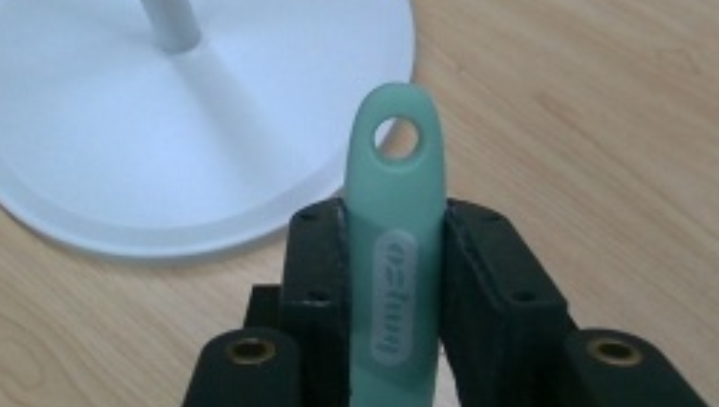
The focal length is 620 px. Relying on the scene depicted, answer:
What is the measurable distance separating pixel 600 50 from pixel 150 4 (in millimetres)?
196

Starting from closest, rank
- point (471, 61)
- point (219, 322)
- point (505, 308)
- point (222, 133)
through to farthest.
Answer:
point (505, 308), point (219, 322), point (222, 133), point (471, 61)

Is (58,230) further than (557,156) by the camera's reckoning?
No

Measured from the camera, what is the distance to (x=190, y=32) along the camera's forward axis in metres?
0.27

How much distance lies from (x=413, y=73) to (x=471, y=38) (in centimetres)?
3.3

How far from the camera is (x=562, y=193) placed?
10.08 inches

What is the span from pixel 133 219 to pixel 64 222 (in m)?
0.03

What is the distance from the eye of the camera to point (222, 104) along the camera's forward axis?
0.861 feet

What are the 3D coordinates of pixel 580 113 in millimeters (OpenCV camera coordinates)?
(95, -39, 271)

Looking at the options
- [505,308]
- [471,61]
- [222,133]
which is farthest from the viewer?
[471,61]

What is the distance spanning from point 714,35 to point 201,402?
0.992ft

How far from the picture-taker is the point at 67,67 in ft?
0.89

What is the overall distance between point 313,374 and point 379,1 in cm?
23.4

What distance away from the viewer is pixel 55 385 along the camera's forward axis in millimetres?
226

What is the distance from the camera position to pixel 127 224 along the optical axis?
0.792 feet

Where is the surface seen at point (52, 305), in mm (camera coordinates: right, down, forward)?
(-120, 40, 238)

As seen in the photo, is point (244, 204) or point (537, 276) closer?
point (537, 276)

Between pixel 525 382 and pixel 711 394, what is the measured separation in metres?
0.19

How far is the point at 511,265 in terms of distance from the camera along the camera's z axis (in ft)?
0.28

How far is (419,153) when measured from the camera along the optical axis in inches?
3.90

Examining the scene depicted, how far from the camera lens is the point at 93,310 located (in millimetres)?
237

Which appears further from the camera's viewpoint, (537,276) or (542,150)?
(542,150)

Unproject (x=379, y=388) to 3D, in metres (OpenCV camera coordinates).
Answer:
(0.003, 0.033, 0.110)
